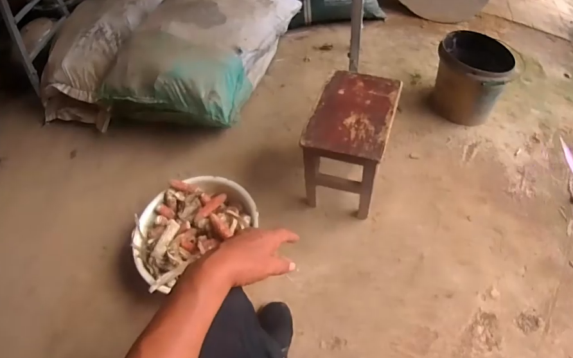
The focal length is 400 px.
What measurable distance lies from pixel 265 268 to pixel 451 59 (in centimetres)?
98.3

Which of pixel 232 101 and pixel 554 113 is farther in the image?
pixel 554 113

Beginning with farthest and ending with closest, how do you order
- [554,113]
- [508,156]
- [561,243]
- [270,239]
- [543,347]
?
[554,113], [508,156], [561,243], [543,347], [270,239]

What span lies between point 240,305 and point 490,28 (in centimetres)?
178.8

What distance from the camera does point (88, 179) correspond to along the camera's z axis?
133.6 centimetres

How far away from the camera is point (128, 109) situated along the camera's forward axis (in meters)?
1.375

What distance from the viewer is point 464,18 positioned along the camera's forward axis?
67.56 inches

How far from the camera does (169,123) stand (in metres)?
1.398

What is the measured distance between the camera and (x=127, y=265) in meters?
1.104

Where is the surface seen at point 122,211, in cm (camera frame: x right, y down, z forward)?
(-54.2, 9.5, 122.4)

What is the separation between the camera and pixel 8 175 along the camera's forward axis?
137.9cm

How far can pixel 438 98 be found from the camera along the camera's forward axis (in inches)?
50.51

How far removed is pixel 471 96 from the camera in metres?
1.154

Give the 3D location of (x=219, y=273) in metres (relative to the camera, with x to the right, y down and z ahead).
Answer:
(-0.080, 0.109, 0.450)

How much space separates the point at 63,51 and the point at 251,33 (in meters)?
0.773

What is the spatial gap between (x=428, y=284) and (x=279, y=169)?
0.561m

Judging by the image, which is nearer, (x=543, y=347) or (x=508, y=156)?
(x=543, y=347)

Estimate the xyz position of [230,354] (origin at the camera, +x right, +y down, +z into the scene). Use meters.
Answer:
(-0.074, 0.221, 0.464)

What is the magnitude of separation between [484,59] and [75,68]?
1.442 meters

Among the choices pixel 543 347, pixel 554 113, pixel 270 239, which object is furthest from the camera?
pixel 554 113

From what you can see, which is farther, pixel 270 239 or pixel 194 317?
pixel 270 239

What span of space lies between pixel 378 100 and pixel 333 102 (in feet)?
0.386

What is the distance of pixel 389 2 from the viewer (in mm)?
1706
